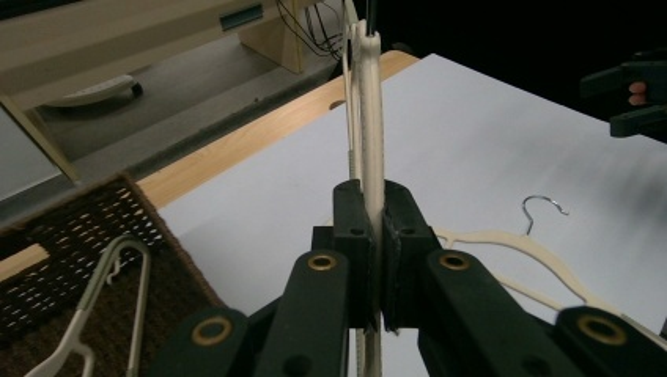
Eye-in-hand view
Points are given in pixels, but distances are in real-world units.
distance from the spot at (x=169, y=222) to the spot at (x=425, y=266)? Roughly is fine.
17 inches.

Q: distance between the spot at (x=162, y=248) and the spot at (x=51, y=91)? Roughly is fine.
46 inches.

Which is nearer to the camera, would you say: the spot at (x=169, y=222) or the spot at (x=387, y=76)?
The spot at (x=169, y=222).

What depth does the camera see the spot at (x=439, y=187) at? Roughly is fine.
18 inches.

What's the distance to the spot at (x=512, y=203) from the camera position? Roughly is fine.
17 inches.

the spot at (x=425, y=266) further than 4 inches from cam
Nope.

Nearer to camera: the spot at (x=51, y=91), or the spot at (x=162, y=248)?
The spot at (x=162, y=248).

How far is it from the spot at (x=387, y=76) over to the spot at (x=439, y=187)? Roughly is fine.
13 inches.

